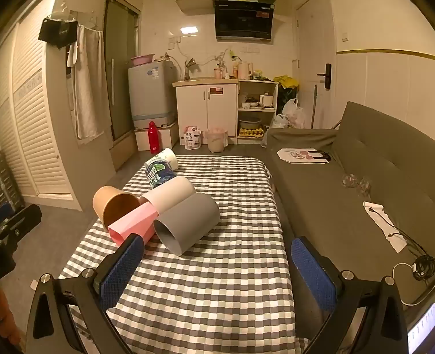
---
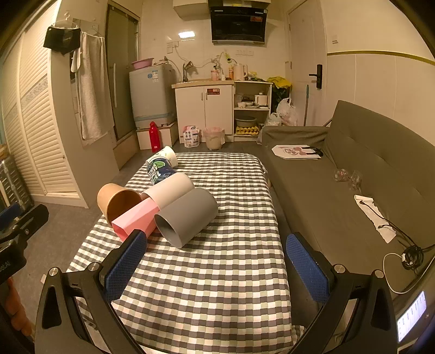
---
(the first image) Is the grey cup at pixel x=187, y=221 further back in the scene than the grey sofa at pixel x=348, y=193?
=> no
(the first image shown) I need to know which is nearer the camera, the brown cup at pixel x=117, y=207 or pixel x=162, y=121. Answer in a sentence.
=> It's the brown cup at pixel x=117, y=207.
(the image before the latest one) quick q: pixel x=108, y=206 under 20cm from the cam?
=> no
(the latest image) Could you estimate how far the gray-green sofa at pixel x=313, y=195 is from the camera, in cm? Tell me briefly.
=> 71cm from the camera.
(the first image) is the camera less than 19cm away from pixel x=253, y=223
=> no
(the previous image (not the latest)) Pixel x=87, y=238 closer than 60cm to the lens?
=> yes
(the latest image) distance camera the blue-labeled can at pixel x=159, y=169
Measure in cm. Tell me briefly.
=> About 38cm.
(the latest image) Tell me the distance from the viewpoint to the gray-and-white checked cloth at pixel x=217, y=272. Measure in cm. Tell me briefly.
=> 23cm.
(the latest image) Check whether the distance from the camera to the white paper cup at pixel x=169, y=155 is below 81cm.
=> yes
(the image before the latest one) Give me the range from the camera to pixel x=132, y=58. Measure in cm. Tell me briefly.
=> Estimated at 163cm.
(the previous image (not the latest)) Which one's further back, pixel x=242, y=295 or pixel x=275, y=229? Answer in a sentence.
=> Pixel x=275, y=229 is deeper.
